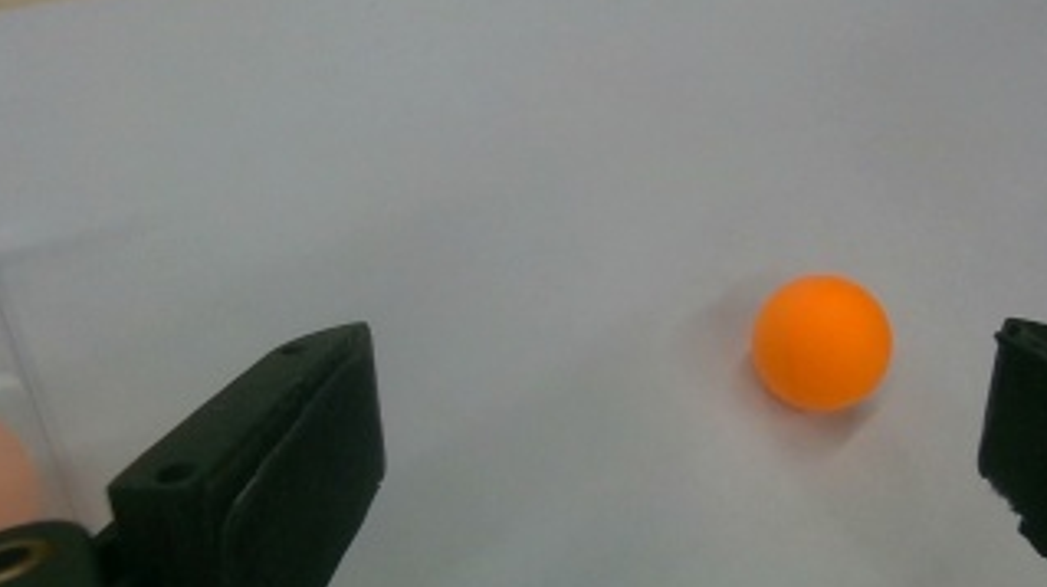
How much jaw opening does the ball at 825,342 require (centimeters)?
3.8

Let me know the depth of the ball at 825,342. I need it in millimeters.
196

